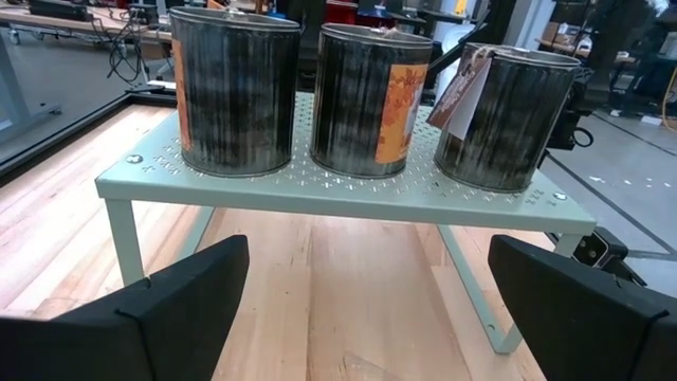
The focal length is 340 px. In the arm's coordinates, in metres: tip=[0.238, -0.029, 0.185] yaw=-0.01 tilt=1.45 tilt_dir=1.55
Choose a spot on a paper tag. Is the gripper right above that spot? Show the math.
Paper tag: at (450, 118)
Going straight down, the gripper lands: below the picture
Error right in the picture ≈ 0.064 m
Error up in the picture ≈ 0.152 m
Picture right, in the arm's axes = (cos(yaw), sin(yaw)) = (cos(-0.01), sin(-0.01)) = (1.000, -0.010)
Picture up, in the arm's axes = (-sin(yaw), cos(yaw)) = (0.010, 1.000)
Move = error right × picture right + error up × picture up = 0.064 × (1.000, -0.010) + 0.152 × (0.010, 1.000) = (0.066, 0.151) m
New position = tip + move = (0.238, -0.029) + (0.066, 0.151) = (0.304, 0.122) m
Distance to move = √(0.066² + 0.151²) = 0.165 m
Lined up (within 0.02 m)? 0.165 ≥ 0.02, so no
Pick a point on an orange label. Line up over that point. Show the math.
Orange label: at (407, 74)
Going straight down, the gripper lands: below the picture
Error right in the picture ≈ 0.025 m
Error up in the picture ≈ 0.133 m
Picture right, in the arm's axes = (cos(yaw), sin(yaw)) = (cos(-0.01), sin(-0.01)) = (1.000, -0.010)
Picture up, in the arm's axes = (-sin(yaw), cos(yaw)) = (0.010, 1.000)
Move = error right × picture right + error up × picture up = 0.025 × (1.000, -0.010) + 0.133 × (0.010, 1.000) = (0.026, 0.133) m
New position = tip + move = (0.238, -0.029) + (0.026, 0.133) = (0.264, 0.104) m
Distance to move = √(0.026² + 0.133²) = 0.136 m
Lined up before moving (within 0.02 m)? 0.136 ≥ 0.02, so no
